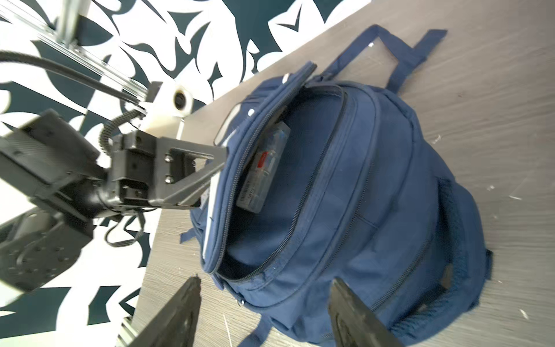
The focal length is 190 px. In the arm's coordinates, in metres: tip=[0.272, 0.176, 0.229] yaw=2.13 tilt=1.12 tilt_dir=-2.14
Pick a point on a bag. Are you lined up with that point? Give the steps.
Bag: pixel (368, 216)
Where the gripper would land, going straight down: (381, 282)
Error right in the image ≈ 0.032 m (measured parallel to the ground, though from here the point appears left of the landing spot)
Error up in the image ≈ 0.046 m
Image right, in the arm's axes = (cos(yaw), sin(yaw)) = (cos(2.13), sin(2.13)) = (-0.531, 0.848)
Image up, in the arm's axes = (-sin(yaw), cos(yaw)) = (-0.848, -0.531)
Move = error right × image right + error up × image up = 0.032 × (-0.531, 0.848) + 0.046 × (-0.848, -0.531) = (-0.056, 0.003) m
New position = tip + move = (0.272, 0.176) + (-0.056, 0.003) = (0.216, 0.179) m
Length of the move = √((-0.056)² + 0.003²) = 0.056 m
Lined up (within 0.02 m)? 0.056 ≥ 0.02, so no
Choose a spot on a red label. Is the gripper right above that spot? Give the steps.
Red label: pixel (264, 154)
Where the gripper would land, going straight down: (381, 282)
Error right in the image ≈ -0.030 m
Error up in the image ≈ 0.100 m
Image right, in the arm's axes = (cos(yaw), sin(yaw)) = (cos(2.13), sin(2.13)) = (-0.531, 0.848)
Image up, in the arm's axes = (-sin(yaw), cos(yaw)) = (-0.848, -0.531)
Move = error right × image right + error up × image up = -0.030 × (-0.531, 0.848) + 0.100 × (-0.848, -0.531) = (-0.069, -0.079) m
New position = tip + move = (0.272, 0.176) + (-0.069, -0.079) = (0.203, 0.097) m
Length of the move = √((-0.069)² + (-0.079)²) = 0.105 m
Lined up (within 0.02 m)? 0.105 ≥ 0.02, so no
